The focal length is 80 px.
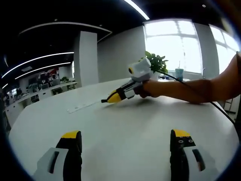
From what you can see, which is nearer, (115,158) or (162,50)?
(115,158)

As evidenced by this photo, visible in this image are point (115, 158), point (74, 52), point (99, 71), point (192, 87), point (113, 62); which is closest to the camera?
point (115, 158)

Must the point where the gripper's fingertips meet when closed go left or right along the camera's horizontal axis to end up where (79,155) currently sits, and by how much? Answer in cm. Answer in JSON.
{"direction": "left", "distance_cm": 4.3}

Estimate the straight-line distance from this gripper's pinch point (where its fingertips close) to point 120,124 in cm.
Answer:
7.9

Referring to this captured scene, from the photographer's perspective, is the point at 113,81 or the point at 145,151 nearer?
the point at 145,151

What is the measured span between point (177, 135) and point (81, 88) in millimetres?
825

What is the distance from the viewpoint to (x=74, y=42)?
6.630ft

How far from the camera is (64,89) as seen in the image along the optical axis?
3.083m

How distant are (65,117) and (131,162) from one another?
259mm

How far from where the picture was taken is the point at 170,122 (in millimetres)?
181

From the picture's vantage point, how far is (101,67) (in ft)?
11.139

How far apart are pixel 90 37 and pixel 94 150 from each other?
3.048 meters

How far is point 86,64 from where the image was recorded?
7.450 ft

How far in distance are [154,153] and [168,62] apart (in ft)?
7.803

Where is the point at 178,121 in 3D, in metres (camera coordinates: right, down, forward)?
(0.150, 0.074, 0.175)

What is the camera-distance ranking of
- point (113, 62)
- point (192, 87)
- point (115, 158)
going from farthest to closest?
point (113, 62) > point (192, 87) > point (115, 158)

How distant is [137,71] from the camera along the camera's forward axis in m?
0.254

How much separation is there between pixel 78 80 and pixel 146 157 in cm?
281.3

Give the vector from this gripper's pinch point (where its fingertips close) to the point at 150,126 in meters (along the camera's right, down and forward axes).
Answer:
(0.068, 0.027, 0.056)

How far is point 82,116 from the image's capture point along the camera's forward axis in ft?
0.781

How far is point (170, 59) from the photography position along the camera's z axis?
5.939ft

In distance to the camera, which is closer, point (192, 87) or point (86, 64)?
point (192, 87)

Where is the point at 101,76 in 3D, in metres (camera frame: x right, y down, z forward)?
(-1.055, -0.837, 3.528)

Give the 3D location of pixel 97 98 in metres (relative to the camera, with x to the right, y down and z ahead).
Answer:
(-0.145, 0.020, 0.407)

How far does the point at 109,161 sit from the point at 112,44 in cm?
336.3

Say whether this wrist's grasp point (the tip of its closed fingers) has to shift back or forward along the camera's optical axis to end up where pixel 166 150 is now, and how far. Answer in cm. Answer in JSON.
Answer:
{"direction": "back", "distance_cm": 2.2}

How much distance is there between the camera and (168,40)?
5.367ft
